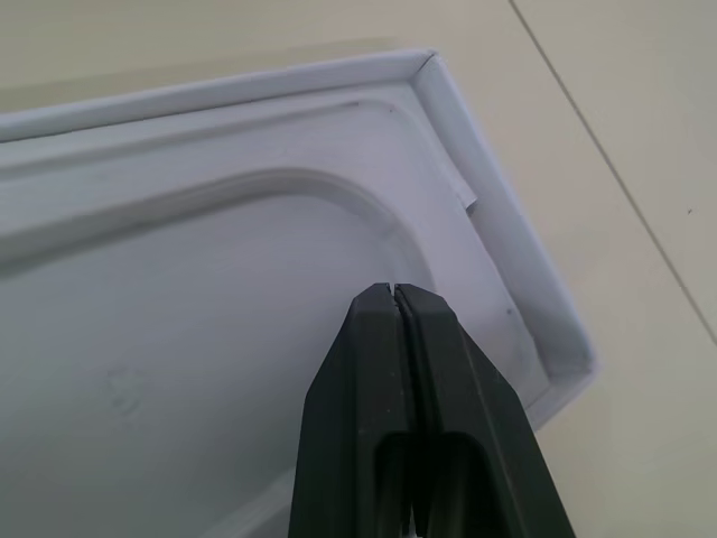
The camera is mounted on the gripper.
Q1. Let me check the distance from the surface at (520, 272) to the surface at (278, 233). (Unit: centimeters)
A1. roughly 6.3 cm

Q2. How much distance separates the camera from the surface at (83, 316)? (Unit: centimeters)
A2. roughly 8.5 cm

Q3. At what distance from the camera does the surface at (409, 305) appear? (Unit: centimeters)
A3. roughly 7.8 cm

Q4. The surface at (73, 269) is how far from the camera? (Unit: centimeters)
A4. roughly 8.2 cm

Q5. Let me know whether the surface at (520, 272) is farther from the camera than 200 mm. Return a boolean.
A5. false

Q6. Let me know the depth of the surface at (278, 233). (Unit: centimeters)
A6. roughly 9.9 cm

